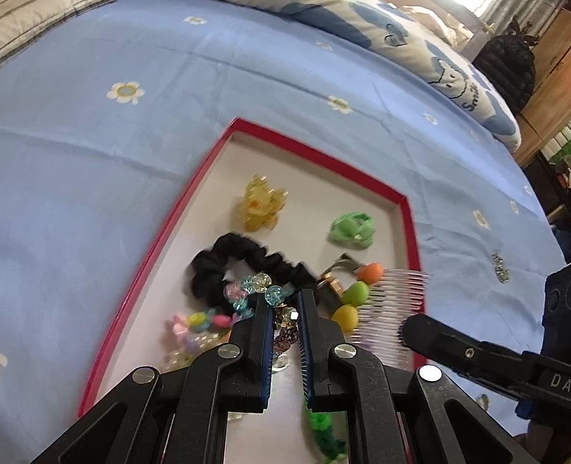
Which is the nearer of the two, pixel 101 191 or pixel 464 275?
pixel 101 191

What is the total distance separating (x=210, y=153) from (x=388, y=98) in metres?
0.483

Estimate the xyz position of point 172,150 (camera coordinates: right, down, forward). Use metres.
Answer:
(-0.106, -0.076, 0.239)

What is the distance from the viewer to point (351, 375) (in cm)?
7.0

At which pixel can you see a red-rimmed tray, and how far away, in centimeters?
(171, 228), 17.9 centimeters

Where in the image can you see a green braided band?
(325,436)

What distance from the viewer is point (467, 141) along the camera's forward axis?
0.656m

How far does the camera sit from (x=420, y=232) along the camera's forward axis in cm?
31.7

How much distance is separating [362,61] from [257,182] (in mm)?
620

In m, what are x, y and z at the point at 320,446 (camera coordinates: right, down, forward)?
(0.022, 0.135, 0.136)

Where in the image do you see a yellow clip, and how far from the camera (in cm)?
[259, 203], 21.6 cm

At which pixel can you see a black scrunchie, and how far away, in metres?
[212, 264], 0.174 metres

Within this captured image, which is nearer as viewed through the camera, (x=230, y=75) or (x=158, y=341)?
(x=158, y=341)

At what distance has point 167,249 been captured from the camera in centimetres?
18.5

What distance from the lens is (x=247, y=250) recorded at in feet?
0.614

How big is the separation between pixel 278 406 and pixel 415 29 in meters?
1.122

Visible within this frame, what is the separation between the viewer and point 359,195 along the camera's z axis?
306 mm

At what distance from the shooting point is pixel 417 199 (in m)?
0.354

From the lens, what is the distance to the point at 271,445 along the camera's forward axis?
0.443ft

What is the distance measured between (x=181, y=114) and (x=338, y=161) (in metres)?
0.178

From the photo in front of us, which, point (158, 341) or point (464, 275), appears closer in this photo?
point (158, 341)
